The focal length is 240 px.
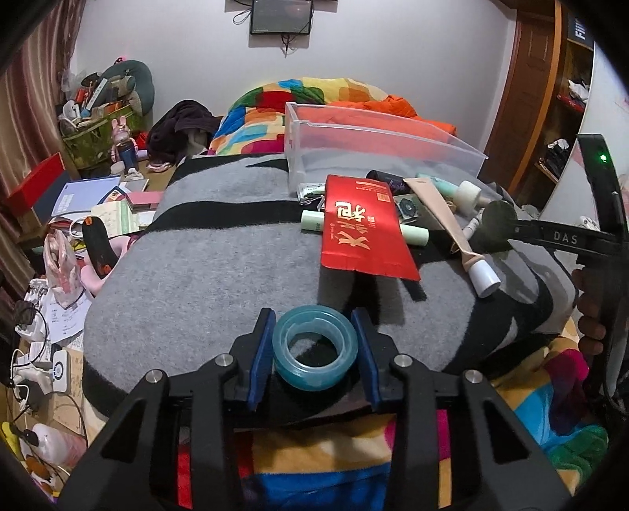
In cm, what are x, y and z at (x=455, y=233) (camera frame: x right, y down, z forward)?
(11.7, -1.7, 17.7)

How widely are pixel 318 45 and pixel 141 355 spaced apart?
75.15 inches

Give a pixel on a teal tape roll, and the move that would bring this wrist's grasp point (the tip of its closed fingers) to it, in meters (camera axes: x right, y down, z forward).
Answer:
(315, 348), offset (0.000, 0.015, -0.011)

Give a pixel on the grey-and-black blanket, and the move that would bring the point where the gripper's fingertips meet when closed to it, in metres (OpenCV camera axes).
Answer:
(205,283), offset (-0.069, -0.016, 0.011)

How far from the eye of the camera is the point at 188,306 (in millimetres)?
126

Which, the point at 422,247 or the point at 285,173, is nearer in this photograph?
the point at 422,247

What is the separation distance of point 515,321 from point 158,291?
0.850 feet

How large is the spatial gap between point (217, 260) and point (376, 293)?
10.9 centimetres

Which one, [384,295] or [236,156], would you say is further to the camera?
[236,156]

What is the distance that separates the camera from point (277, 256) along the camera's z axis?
17.0 centimetres

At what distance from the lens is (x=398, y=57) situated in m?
1.32

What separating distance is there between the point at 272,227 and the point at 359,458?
0.647 ft

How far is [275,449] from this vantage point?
130 millimetres

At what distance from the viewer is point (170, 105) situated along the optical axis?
1.32 metres

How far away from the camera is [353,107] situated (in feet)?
2.06

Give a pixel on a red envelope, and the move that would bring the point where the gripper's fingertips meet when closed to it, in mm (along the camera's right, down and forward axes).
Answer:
(362,228), offset (31, -51, 23)

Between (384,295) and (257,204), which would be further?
(257,204)

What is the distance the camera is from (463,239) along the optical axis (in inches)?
6.98

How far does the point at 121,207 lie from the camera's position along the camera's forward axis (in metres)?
0.52

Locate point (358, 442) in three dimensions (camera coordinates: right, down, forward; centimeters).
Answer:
(3.3, 14.4, 14.1)
